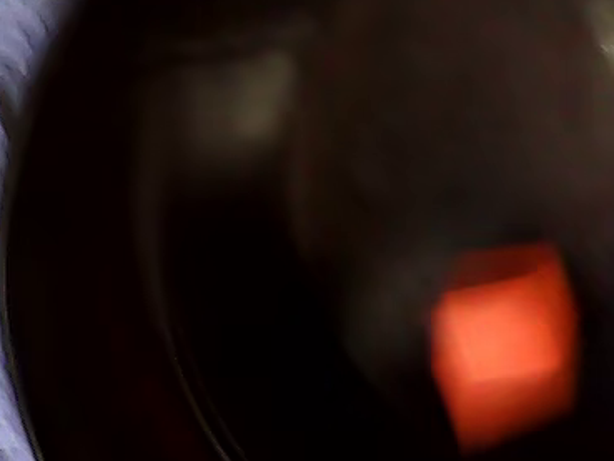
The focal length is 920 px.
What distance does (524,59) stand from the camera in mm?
217

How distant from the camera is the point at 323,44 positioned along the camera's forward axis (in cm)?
23.5

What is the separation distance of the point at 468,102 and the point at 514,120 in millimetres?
13

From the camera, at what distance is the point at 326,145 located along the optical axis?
0.810ft

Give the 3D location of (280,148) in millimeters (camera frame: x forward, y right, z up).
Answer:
(247, -7, 22)

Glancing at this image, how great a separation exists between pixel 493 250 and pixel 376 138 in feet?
0.139

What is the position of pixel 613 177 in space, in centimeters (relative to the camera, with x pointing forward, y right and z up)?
(21.5, 7.6, 1.4)

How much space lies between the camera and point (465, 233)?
0.781 feet

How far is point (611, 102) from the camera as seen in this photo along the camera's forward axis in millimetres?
210

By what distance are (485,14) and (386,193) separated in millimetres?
57

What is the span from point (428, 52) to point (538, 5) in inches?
1.27

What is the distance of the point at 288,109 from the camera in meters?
0.243

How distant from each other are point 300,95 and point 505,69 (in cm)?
5.6

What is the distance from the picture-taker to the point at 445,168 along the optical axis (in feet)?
0.772

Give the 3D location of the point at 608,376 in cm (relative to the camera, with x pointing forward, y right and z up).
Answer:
(22.6, 7.9, -3.7)

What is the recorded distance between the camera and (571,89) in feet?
0.700

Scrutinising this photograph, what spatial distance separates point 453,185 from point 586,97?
44 mm

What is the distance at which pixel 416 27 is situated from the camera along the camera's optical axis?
0.745 ft
